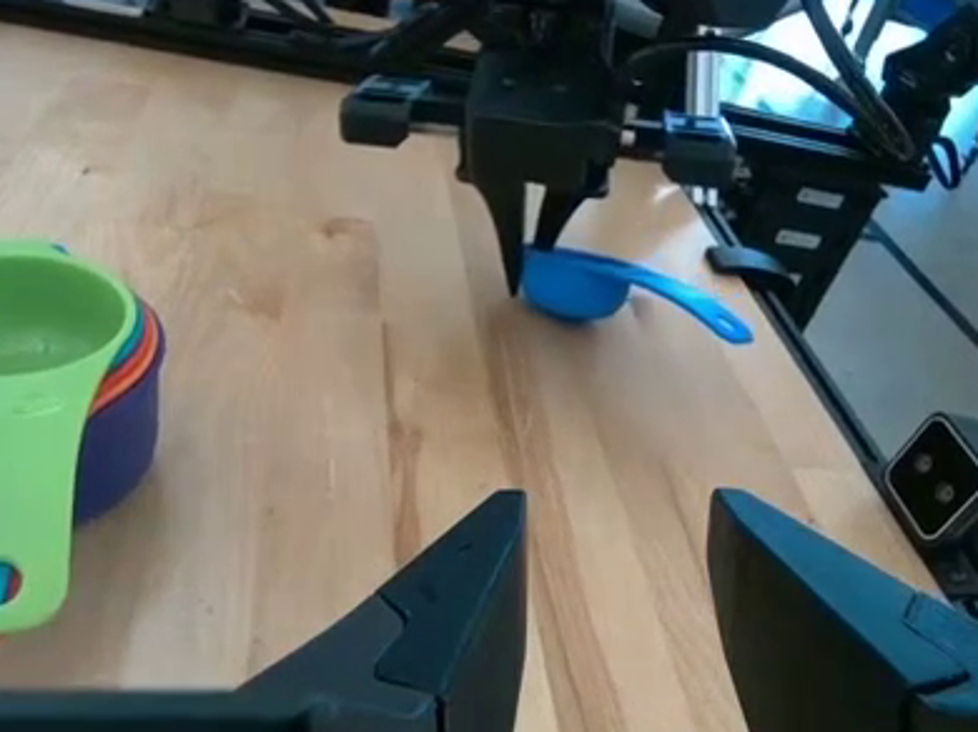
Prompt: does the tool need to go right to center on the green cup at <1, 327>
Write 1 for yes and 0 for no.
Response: 0

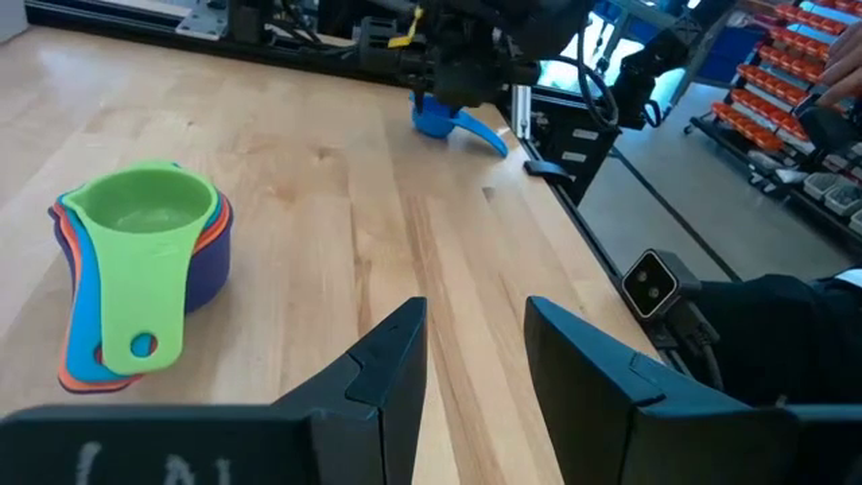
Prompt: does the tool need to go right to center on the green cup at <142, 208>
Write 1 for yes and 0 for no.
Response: 0

